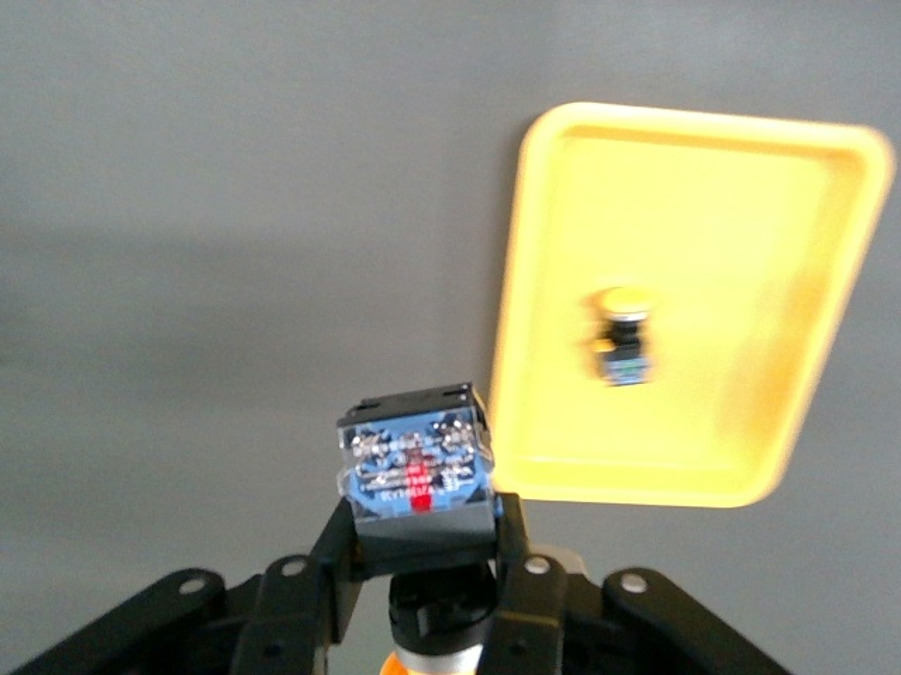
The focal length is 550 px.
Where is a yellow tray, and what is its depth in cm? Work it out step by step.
Pixel: (742, 218)
Endpoints: (502, 295), (836, 325)
Size in the image = sqrt((836 - 502)^2 + (325 - 295)^2) = 335 px
Physical size: about 26.9 cm
Depth = focal length * physical size / size in the image = 550 * 26.9 / 335 = 44.2 cm
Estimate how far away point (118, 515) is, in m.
0.531
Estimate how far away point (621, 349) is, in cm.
43.3
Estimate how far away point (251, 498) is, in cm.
52.6
